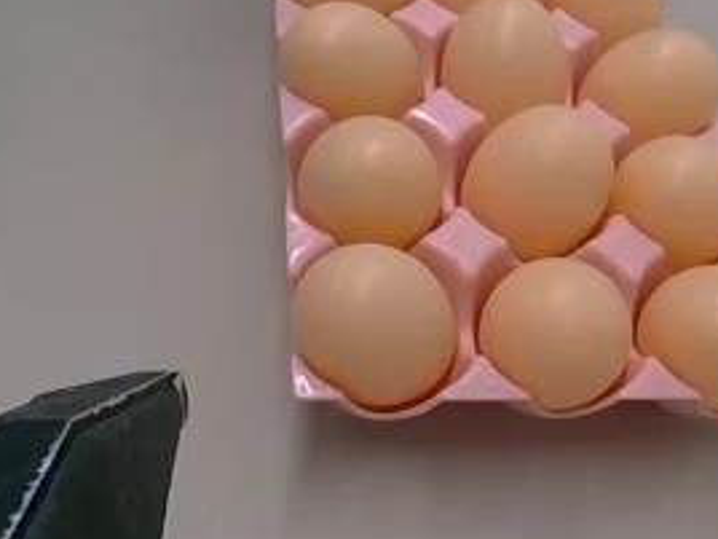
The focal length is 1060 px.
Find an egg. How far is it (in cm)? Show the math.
Pixel: (371, 315)
Edges: (305, 272), (446, 374)
Apparent size = sqrt((446 - 305)^2 + (374 - 272)^2) = 174 px
Real size ≈ 4.3 cm
Depth = focal length * real size / apparent size = 1060 * 4.3 / 174 = 26.2 cm
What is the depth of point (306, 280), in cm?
26.4
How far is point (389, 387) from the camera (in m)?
0.254
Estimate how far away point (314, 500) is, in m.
0.261
